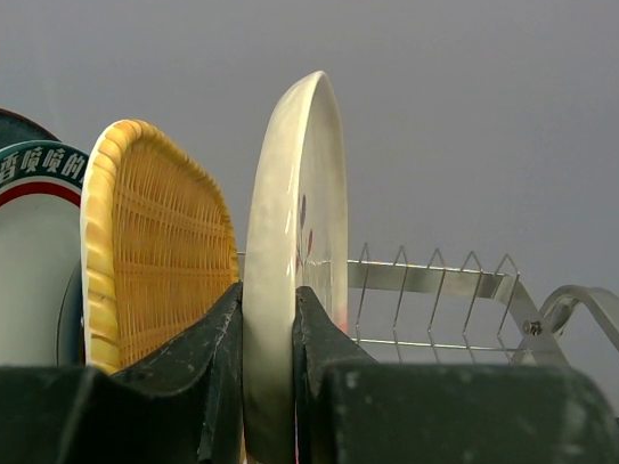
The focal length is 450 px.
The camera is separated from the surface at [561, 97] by 42.2 centimeters.
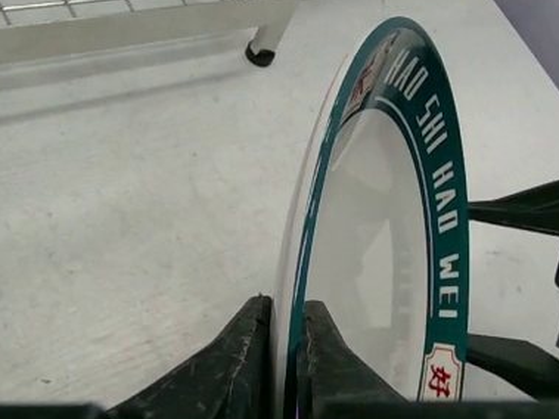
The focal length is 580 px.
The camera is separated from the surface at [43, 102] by 38.7 centimeters.
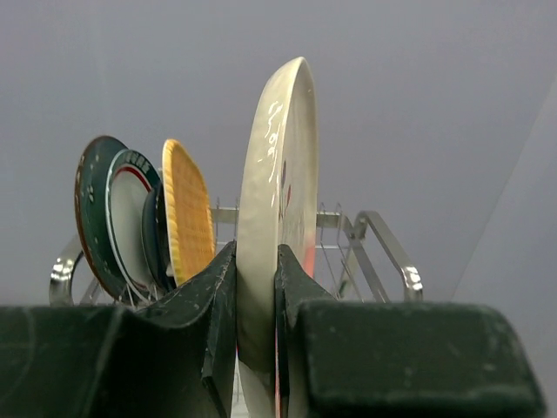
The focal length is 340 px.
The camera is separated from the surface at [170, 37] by 54.7 centimeters.
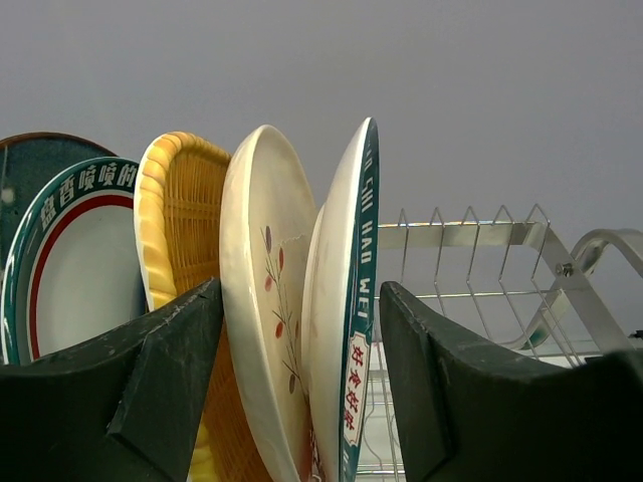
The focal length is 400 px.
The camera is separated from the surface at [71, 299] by 19.4 centimeters.
